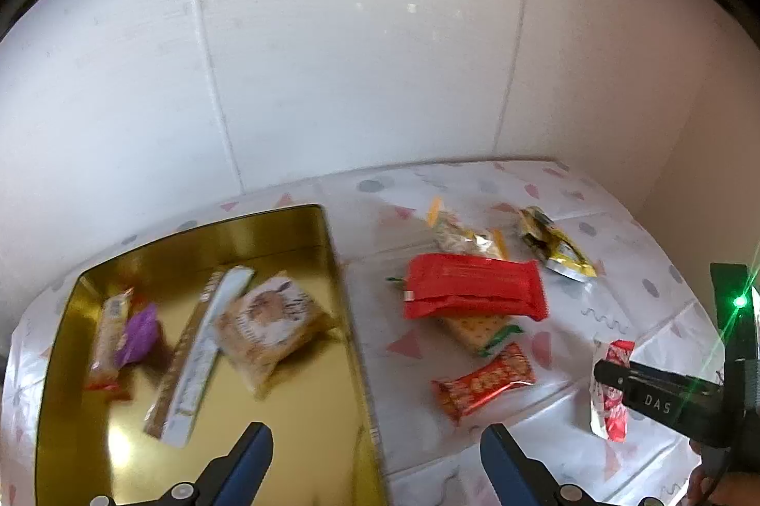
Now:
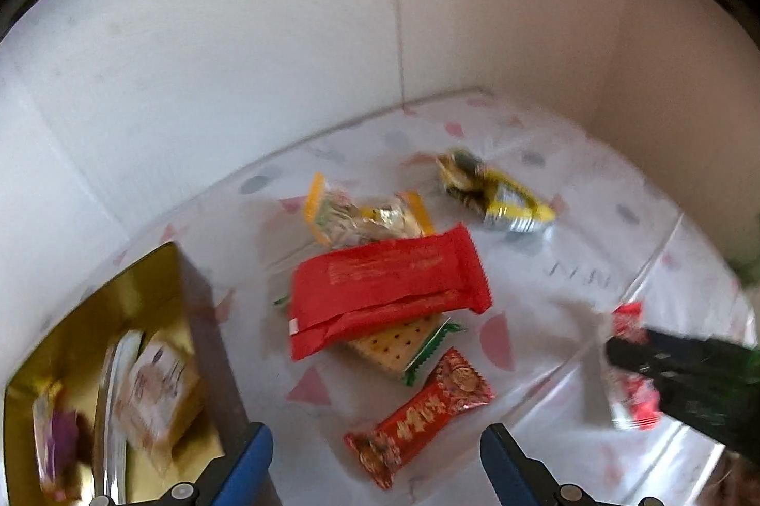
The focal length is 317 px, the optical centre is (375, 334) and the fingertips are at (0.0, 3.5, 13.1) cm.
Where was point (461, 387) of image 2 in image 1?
[517, 368]
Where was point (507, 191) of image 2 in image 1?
[566, 248]
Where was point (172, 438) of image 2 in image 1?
[282, 353]
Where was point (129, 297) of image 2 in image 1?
[243, 241]
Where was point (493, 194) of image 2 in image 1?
[555, 247]
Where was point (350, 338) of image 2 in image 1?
[447, 315]
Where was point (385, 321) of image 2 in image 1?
[477, 308]
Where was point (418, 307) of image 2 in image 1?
[500, 306]
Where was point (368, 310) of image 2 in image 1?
[467, 298]
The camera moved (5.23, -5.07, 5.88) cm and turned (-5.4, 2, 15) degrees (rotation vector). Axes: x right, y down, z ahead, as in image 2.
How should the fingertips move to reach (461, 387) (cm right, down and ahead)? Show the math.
Match in image 1: (517, 368)
Lens distortion: small
With the camera's turn undone = (517, 368) rotated by (5.4, -2, -15) degrees = (504, 302)
Disparity in y = 302 - 387 = -85 px
Pixels from centre = 302 - 334 = -32 px
Depth = (focal length * move down - pixels from centre * move ahead) / disparity = (317 * (-5.07) - (-32) * 5.88) / (-85) = (-1607.19 - (-188.16)) / (-85) = -1419.03 / (-85) = 16.7 cm
Right of the camera ~ 4.7 cm
Down from the camera ~ 2.9 cm
Offset = (right, down, depth) - fingertips = (4.7, 2.9, 16.7) - (0.0, 3.5, 13.1) = (4.7, -0.6, 3.6) cm
Between the fingers? no
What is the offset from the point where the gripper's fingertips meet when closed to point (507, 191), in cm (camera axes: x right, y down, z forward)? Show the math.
Match in image 1: (566, 248)
Lens distortion: too large to triangulate
Depth ~ 19.4 cm
Right of the camera ~ 9.3 cm
Down from the camera ~ -10.1 cm
Offset = (right, down, depth) - fingertips = (9.3, -10.1, 19.4) - (0.0, 3.5, 13.1) = (9.3, -13.6, 6.3) cm
Between the fingers? no
